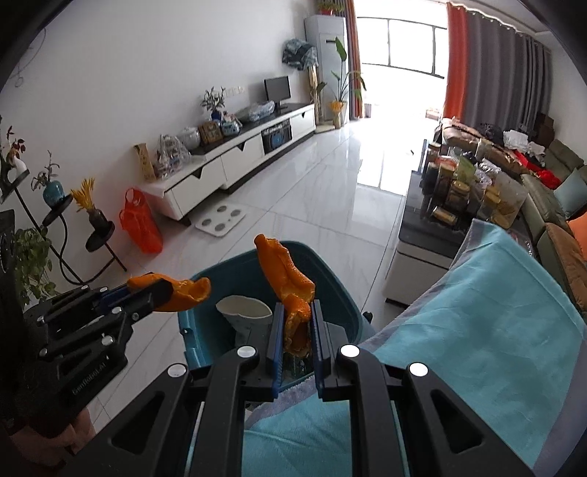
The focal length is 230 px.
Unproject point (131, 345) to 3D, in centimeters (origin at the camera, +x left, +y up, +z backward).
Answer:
(85.1, -47.1, -86.1)

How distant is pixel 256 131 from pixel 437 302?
1.897m

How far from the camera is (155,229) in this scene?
128.7cm

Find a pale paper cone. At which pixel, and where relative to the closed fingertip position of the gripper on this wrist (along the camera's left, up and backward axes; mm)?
[244,312], offset (75, -48, -183)

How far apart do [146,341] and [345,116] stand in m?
3.397

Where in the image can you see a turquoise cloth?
[477,312]

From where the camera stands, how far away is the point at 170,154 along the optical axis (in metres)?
1.280

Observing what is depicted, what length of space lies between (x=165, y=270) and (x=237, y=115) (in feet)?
5.076

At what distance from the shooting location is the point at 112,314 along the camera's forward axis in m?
0.099

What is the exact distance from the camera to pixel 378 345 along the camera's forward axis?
17.6 centimetres

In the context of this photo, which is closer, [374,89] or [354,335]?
[354,335]

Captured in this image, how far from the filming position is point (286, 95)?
7.090 feet

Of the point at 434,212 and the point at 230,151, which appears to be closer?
the point at 434,212

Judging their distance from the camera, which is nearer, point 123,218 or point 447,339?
point 447,339

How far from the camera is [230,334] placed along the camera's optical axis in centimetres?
36.0

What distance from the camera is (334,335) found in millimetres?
90

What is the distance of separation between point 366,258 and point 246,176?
1.227m

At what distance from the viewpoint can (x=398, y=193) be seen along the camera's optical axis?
160.2 centimetres

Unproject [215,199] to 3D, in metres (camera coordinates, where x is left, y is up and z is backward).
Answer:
(0.632, 0.435, -1.665)
